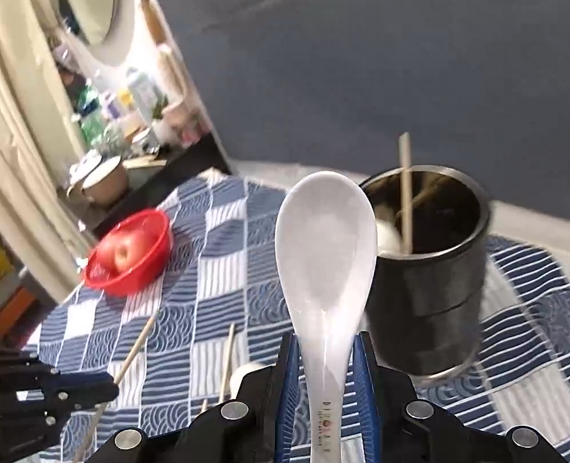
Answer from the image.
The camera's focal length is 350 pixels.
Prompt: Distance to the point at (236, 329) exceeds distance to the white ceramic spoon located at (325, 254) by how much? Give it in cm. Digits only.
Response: 28.8

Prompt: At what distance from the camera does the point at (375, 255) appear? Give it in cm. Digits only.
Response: 11.7

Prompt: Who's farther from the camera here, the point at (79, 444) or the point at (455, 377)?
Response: point at (79, 444)

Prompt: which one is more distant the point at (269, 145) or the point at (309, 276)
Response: point at (269, 145)

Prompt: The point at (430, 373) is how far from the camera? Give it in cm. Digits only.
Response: 27.2

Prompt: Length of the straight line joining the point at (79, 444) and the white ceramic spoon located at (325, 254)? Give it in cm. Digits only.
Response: 44.7

